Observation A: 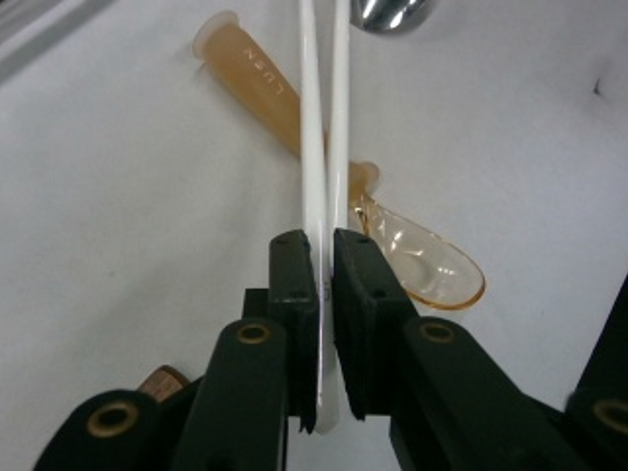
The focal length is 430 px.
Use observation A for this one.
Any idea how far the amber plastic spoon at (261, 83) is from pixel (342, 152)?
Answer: 4.5 cm
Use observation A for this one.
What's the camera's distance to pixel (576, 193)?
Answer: 17.8 cm
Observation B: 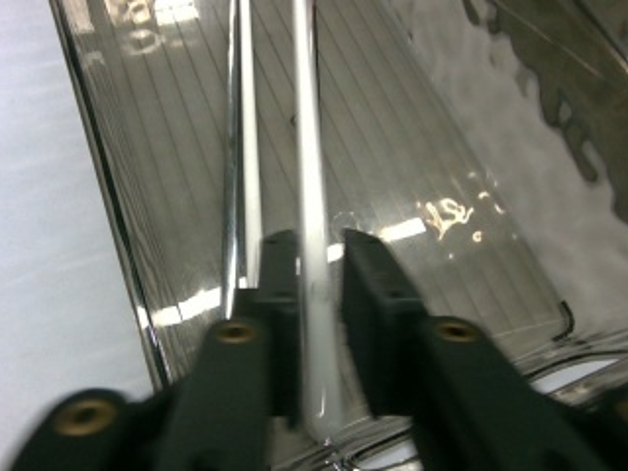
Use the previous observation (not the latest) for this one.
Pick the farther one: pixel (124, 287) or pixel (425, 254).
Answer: pixel (425, 254)
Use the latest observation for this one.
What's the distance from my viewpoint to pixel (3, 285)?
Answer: 15.3 cm
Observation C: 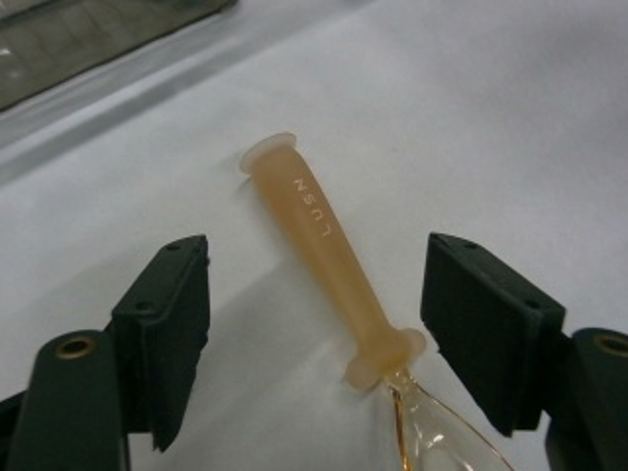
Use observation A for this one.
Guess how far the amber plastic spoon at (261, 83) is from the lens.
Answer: 14.6 cm
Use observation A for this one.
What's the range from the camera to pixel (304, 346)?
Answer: 7.9 cm
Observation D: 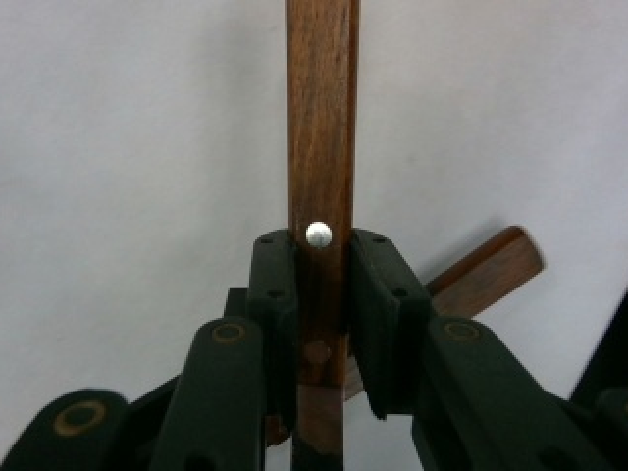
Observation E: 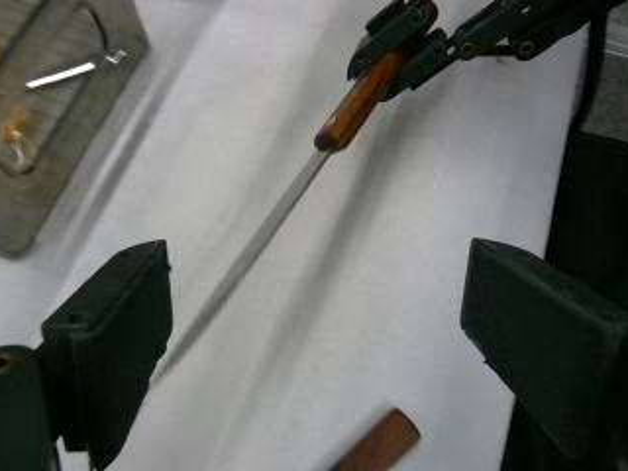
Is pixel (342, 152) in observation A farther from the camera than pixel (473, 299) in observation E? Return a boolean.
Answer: true
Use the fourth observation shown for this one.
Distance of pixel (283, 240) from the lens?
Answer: 9.2 cm
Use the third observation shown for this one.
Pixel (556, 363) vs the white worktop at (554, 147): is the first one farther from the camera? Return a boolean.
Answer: false
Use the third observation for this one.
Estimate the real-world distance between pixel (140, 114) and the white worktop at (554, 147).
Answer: 16.4 cm
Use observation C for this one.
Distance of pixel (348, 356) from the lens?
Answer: 13.1 cm
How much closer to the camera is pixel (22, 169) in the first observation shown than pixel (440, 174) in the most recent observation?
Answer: 10.1 cm
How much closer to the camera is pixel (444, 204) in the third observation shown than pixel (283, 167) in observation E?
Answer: 7.1 cm
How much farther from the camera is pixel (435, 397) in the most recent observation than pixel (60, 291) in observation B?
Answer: 4.3 cm
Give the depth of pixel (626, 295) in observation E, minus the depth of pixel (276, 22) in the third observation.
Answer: 8.4 cm
